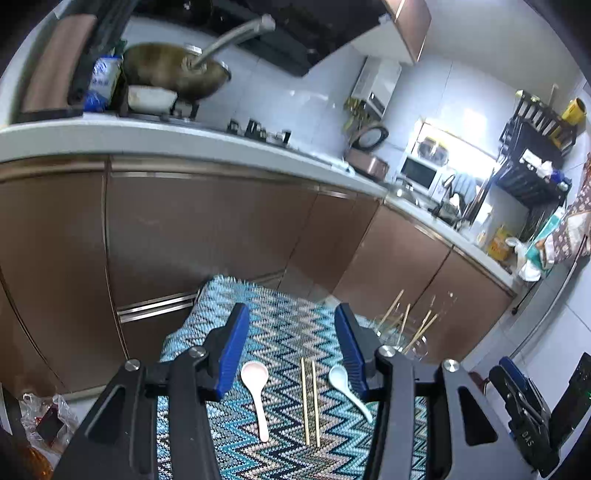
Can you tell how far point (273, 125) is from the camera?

105.0 cm, roughly.

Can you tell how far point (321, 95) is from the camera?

111.8 cm, roughly.

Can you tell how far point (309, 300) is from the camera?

118.2 cm, roughly.

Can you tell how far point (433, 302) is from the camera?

98.2 cm, roughly.

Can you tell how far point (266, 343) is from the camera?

43.9 cm, roughly.

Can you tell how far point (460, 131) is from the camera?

117.0 cm, roughly.

